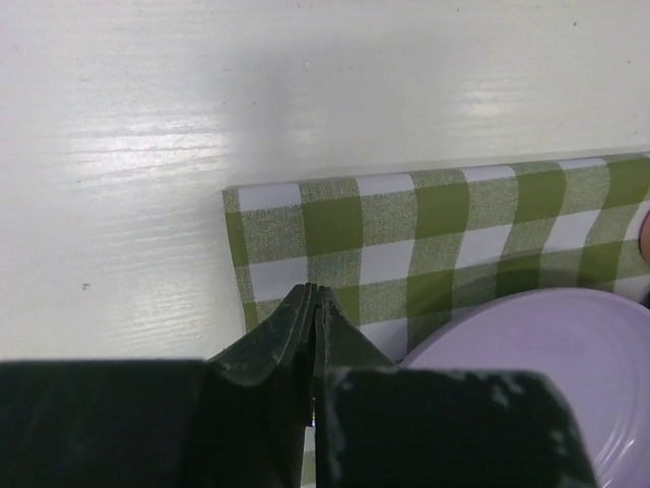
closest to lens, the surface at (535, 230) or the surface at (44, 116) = surface at (44, 116)
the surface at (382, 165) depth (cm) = 18.1
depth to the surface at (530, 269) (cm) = 20.9
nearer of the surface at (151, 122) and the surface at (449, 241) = surface at (151, 122)
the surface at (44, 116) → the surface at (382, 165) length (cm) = 13.9
